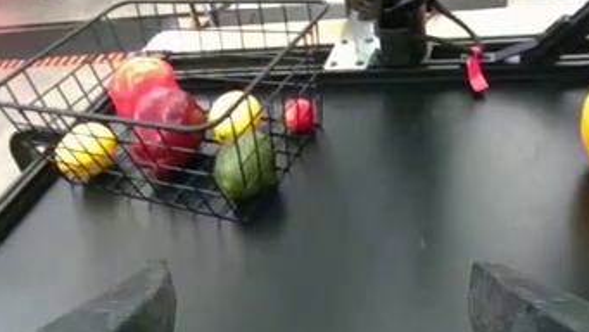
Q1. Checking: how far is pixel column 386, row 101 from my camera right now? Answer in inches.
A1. 23.8

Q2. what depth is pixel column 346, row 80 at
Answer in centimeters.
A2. 64.6

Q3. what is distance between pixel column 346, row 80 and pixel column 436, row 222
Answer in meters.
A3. 0.247

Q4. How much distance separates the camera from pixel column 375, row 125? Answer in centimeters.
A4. 57.4

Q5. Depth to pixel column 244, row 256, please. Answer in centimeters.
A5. 46.2

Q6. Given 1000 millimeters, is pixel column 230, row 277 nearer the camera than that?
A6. yep

